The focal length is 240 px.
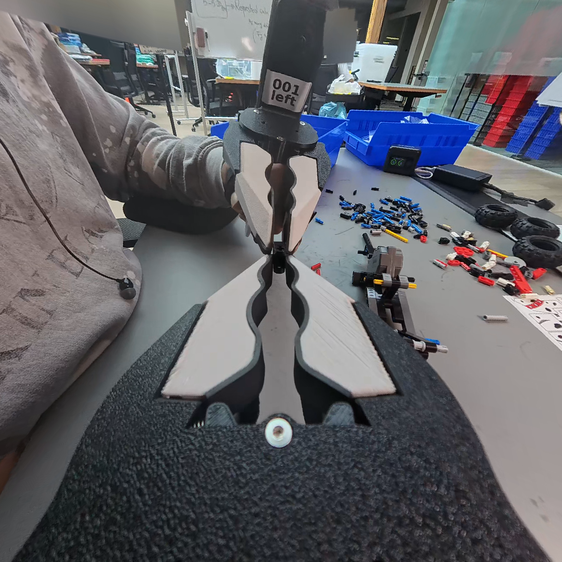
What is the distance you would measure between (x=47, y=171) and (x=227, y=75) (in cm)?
307.4

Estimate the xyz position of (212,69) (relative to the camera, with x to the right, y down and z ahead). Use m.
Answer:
(-0.760, -2.342, 2.611)

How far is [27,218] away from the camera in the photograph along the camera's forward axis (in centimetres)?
18.0

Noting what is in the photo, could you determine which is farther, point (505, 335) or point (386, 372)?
point (505, 335)

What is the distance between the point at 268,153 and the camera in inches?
7.48

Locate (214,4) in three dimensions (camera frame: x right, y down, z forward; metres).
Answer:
(-0.480, -2.001, 1.709)

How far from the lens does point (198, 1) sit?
168.1cm

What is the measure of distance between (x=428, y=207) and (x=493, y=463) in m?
0.43

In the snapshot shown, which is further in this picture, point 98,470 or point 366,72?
point 366,72

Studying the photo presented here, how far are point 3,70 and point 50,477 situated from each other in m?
0.31

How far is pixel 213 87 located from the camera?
287.8 centimetres

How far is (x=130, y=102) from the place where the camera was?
3613 millimetres

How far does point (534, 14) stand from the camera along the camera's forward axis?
3.15 meters

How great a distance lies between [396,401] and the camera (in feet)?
0.20

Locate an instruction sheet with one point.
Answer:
(541, 316)

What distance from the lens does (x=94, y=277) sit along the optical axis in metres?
0.22

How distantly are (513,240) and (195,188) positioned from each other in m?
0.50

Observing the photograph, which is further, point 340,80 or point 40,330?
point 340,80
